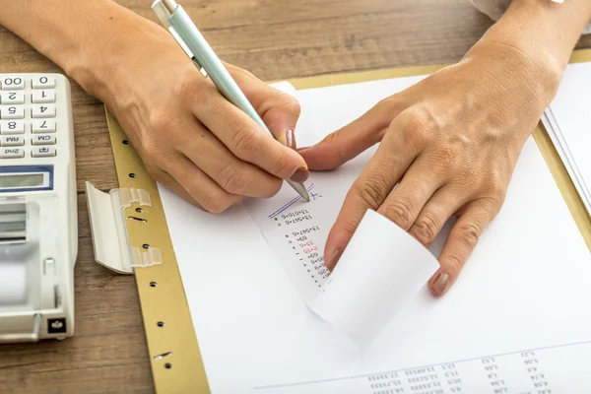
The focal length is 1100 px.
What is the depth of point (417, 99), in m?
0.71
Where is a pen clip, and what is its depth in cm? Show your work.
Location: (187, 50)
Endpoints: (169, 28), (206, 77)
Size in pixels = √((206 − 169)² + (77 − 28)²) = 61 px
Physical size ≈ 3.5 cm
Distance = focal length × physical size ÷ size in pixels = 1100 × 3.5 ÷ 61 = 63.1 cm
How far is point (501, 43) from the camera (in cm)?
74.2
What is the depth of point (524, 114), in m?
0.72
